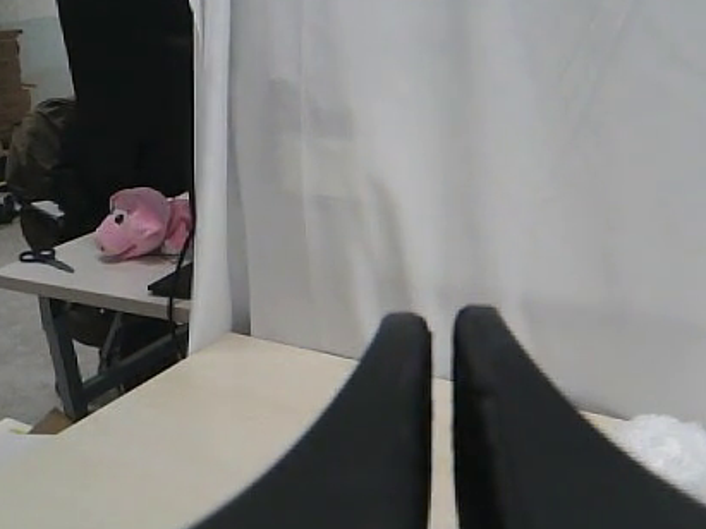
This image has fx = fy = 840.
<question>Tell me the distance between the camera and the pink plush at column 136, row 224.</question>
<answer>Looking through the camera, the pink plush at column 136, row 224 is about 61.8 in away.</answer>
<question>Does the point at column 648, row 224 sit beyond the 10 in mark from the camera? Yes or no?</question>
<answer>yes</answer>
<question>What's the distance from my viewpoint to the point at column 430, row 31?</question>
<answer>Along the camera's viewing axis, the point at column 430, row 31 is 34.4 in out.</answer>
<question>What's the depth of the point at column 6, row 74 in this frame?</question>
<answer>The depth of the point at column 6, row 74 is 180.3 in.</answer>
<question>which is nearer, the point at column 339, row 181 or the point at column 523, row 514</question>
<answer>Comparing the point at column 339, row 181 and the point at column 523, row 514, the smaller distance from the camera belongs to the point at column 523, row 514.</answer>
<question>Give me the range from the camera to the point at column 286, row 310.</question>
<answer>The distance between the lens and the point at column 286, row 310 is 44.2 in.</answer>
